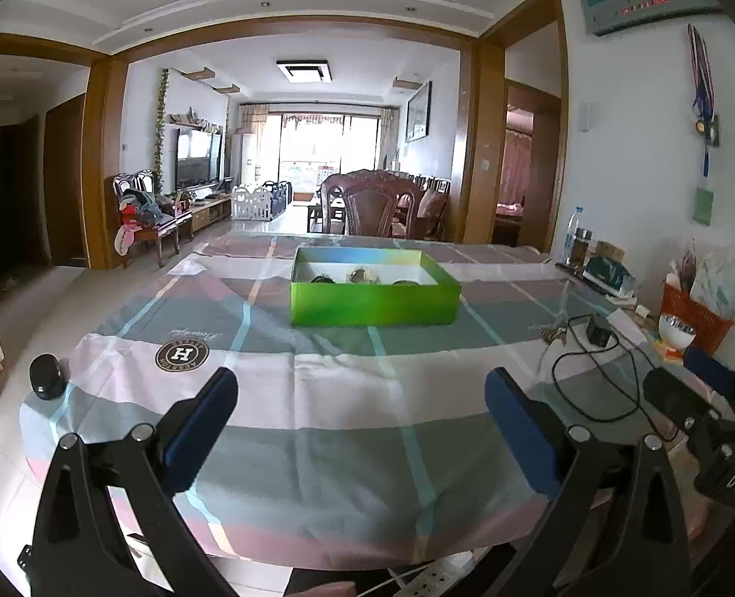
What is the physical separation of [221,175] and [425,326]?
19.066 ft

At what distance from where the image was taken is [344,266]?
643mm

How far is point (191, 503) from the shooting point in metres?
0.180

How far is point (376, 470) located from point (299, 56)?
4481 millimetres

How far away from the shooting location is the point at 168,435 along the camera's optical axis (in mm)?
65

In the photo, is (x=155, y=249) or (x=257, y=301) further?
(x=155, y=249)

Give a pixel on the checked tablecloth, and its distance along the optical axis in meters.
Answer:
(340, 414), 0.312 meters

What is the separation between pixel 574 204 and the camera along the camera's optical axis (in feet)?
3.688

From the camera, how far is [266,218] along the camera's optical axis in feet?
15.746

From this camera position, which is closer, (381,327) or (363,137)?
(381,327)

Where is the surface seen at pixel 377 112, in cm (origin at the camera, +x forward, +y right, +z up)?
(501.4, 21.3, 353.0)

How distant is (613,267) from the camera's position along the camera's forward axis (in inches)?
25.63

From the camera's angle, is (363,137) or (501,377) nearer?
(501,377)

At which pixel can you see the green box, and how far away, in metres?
(375, 295), 0.464 metres

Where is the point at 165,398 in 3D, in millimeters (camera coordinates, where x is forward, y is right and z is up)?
(281, -231, -119)

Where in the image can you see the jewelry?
[359,275]

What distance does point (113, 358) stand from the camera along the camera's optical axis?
313 mm

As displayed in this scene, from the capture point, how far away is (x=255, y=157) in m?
5.119

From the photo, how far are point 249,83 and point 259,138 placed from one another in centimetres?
119.0

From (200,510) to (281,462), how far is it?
92mm
